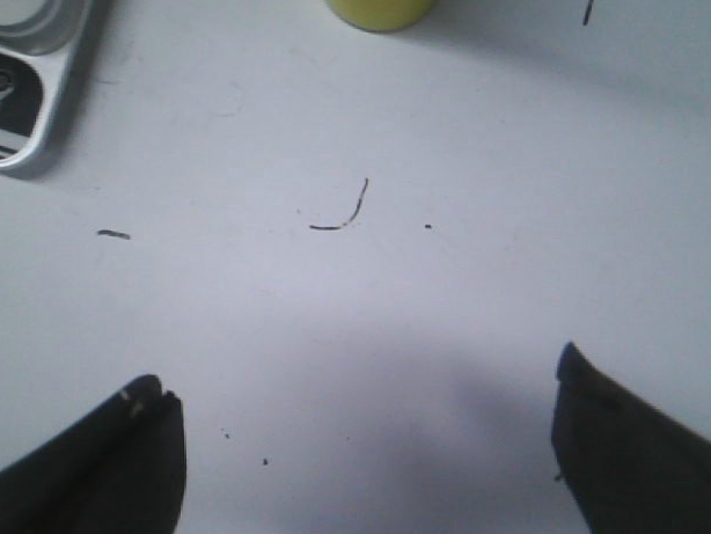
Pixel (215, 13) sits 0.279 m from the camera.
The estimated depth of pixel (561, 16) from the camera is 0.286 m.
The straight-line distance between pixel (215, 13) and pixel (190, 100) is 0.045 m.
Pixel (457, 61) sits 0.282 m from the camera.
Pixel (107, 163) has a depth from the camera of 0.270 m.
